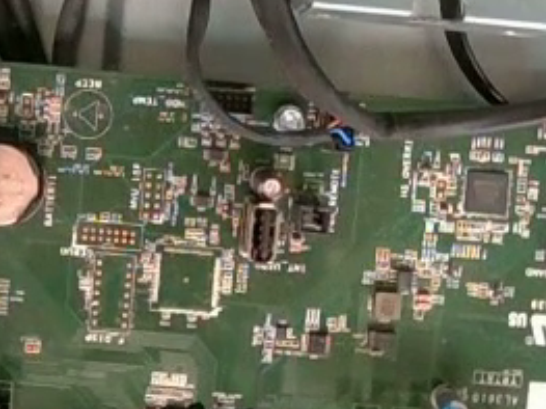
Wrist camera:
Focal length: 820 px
please estimate depth for pixel (430, 329)
Report lengths in mm. Number only. 220
Depth reading at pixel (299, 165) (mm)? Number only. 210
Straight-line distance, pixel (430, 329) to pixel (532, 181) (mm)? Number only. 46
Find the real distance, not the image one, between pixel (372, 349) and pixel (368, 34). Report lengths in mm. Number only. 82
From where this photo was taken, how far away is pixel (368, 34) (mm)? Number only. 221
What's the straight distance from pixel (246, 262) over to pixel (299, 165) (mm)? Number only. 28
Range to pixel (532, 181) (mm)? Number only. 220
